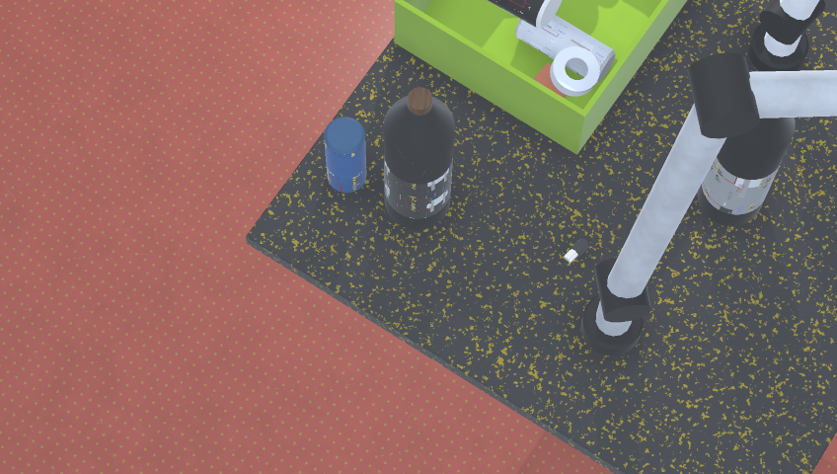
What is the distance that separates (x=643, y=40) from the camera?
2626 millimetres

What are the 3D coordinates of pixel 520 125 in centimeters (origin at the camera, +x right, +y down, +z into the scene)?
(13.9, -15.1, 268.6)

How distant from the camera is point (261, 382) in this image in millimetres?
3336

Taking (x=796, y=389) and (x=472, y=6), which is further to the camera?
(x=472, y=6)

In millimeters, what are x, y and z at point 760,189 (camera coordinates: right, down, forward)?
(439, -61, 2529)

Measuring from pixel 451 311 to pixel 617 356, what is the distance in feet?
0.73

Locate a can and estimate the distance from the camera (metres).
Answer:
(345, 154), 2.526 metres

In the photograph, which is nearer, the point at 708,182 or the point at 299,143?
the point at 708,182

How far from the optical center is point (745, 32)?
2.74m

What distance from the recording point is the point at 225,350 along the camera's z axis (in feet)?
11.01

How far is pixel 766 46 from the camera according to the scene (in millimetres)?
2694

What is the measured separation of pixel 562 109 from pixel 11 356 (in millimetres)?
1224

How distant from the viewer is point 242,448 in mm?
3293

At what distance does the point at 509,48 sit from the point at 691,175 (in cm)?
70.3

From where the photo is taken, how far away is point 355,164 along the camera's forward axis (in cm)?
256.4

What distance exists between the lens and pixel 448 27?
107.79 inches

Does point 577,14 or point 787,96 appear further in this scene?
point 577,14

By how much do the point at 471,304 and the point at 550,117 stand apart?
0.893 ft
